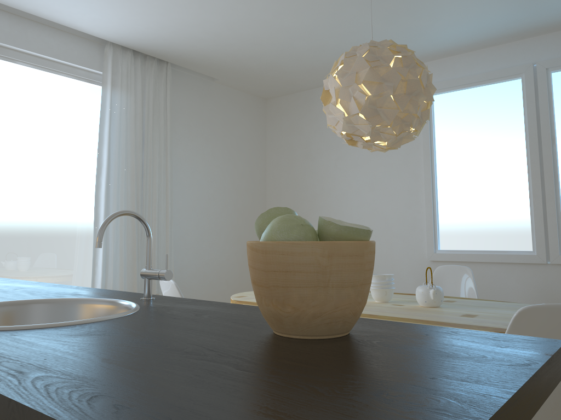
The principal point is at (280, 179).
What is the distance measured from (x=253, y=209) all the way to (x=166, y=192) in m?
1.24

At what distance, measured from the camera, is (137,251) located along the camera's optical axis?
3995mm

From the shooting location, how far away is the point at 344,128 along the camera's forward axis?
8.70 feet

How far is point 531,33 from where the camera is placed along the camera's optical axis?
12.6ft

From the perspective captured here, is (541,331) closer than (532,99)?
Yes

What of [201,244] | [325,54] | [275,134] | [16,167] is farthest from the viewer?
[275,134]

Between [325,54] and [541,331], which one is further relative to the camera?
[325,54]

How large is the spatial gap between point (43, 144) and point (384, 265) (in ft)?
10.1

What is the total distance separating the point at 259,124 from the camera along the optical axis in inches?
217

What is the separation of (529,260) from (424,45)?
6.30 feet

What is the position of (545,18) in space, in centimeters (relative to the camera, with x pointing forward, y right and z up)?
(358, 196, 119)

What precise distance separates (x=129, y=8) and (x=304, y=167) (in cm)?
249

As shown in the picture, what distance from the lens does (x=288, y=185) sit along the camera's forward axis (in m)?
5.33

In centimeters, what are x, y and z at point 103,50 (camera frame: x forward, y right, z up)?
(403, -147, 108)

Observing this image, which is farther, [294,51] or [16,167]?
[294,51]

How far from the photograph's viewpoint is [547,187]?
12.1 feet

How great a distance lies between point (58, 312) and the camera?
115cm

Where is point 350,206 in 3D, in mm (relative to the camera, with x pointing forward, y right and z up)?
(4818, 694, -274)

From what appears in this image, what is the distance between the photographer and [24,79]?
3593 mm

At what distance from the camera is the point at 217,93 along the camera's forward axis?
16.5 feet

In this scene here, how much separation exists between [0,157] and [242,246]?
250 cm

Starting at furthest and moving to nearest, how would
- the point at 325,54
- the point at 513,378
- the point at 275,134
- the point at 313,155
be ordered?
the point at 275,134 → the point at 313,155 → the point at 325,54 → the point at 513,378

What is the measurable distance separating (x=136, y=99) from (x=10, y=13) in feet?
3.63
